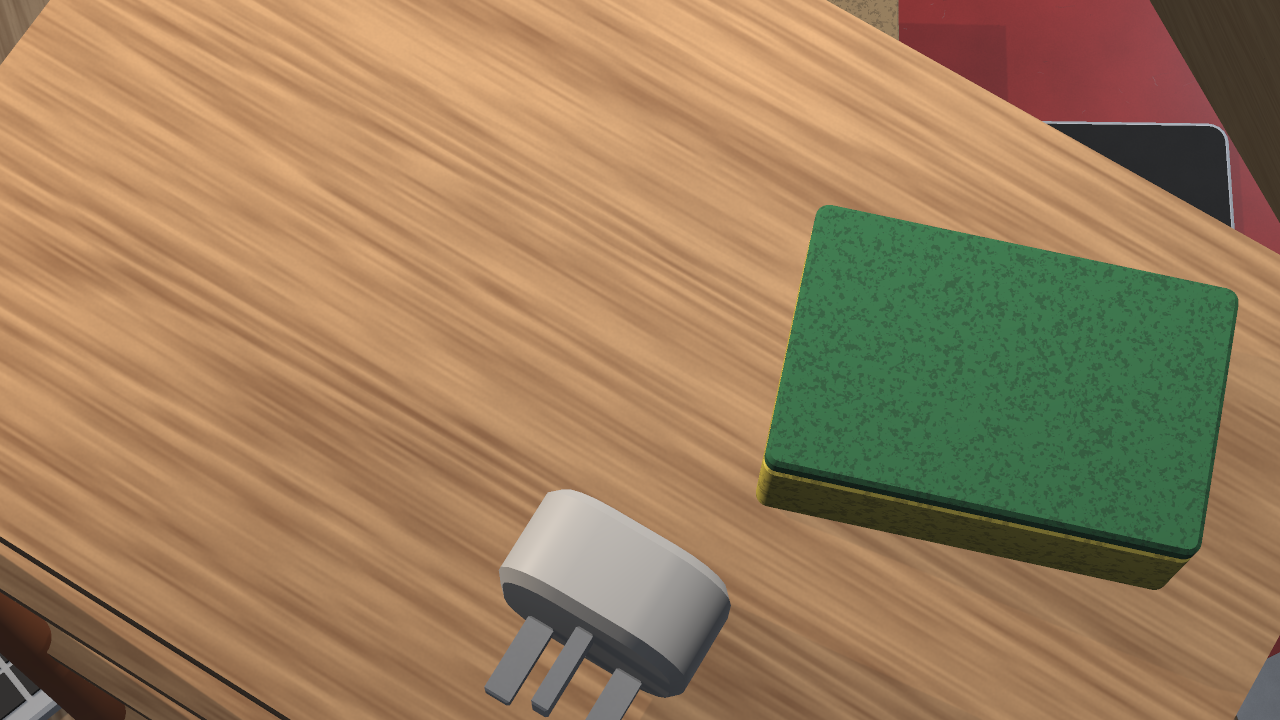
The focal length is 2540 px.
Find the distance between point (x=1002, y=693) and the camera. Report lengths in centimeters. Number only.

55.6

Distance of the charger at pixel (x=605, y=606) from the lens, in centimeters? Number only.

51.6

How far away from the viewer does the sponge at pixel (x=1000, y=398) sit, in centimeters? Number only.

53.9

